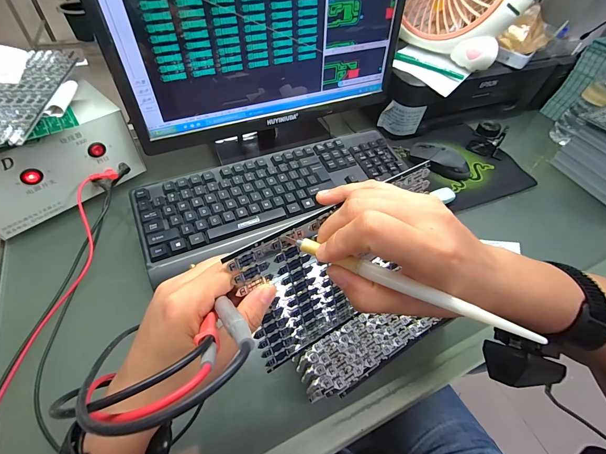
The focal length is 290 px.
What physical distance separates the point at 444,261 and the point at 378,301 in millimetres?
45

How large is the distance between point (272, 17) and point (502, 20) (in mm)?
373

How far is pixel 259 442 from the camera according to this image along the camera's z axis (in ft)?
0.97

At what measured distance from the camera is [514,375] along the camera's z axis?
230 millimetres

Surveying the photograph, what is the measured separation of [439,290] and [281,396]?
0.755 ft

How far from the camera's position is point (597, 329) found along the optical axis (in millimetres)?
219

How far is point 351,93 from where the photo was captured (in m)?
0.53

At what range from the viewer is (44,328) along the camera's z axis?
1.059ft

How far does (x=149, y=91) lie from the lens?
0.38m

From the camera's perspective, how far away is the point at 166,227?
0.39 meters

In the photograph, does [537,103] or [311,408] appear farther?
[537,103]

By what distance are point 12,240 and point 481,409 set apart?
4.433 ft

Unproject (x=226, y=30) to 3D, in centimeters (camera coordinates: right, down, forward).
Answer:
(-9.9, -25.6, 37.9)

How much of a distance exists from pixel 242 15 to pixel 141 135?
0.21m

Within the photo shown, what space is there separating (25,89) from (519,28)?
0.82 metres

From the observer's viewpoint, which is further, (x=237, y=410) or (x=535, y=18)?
(x=535, y=18)

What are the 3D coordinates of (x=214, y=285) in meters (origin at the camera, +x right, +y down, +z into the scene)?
(-0.056, 0.037, 0.186)

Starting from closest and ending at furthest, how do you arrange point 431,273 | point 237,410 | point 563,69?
point 431,273 < point 237,410 < point 563,69

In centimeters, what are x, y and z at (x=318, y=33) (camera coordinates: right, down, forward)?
(2.2, -28.7, 43.5)

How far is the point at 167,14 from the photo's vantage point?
13.37 inches

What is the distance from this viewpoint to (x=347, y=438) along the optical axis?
299 mm

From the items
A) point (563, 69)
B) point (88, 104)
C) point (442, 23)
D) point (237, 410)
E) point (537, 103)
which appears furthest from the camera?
point (537, 103)

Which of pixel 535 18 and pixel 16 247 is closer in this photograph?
pixel 16 247
